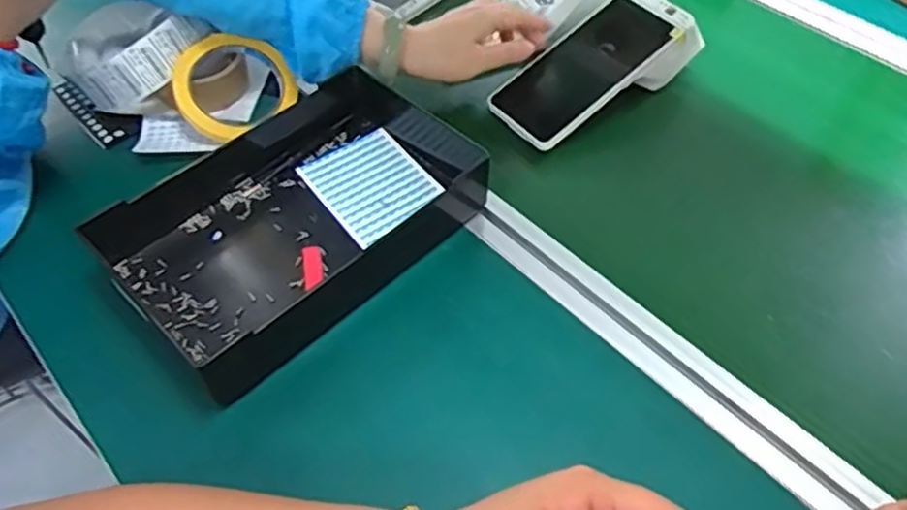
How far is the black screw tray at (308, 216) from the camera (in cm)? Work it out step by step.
Edges: (149, 323), (425, 110)
Physical size ≈ 26.3 cm
Size in pixels = √((425 - 149)² + (323 - 110)²) = 349 px
Focal length ≈ 730 px
Depth = focal length · physical size / size in pixels = 730 · 26.3 / 349 = 55.0 cm
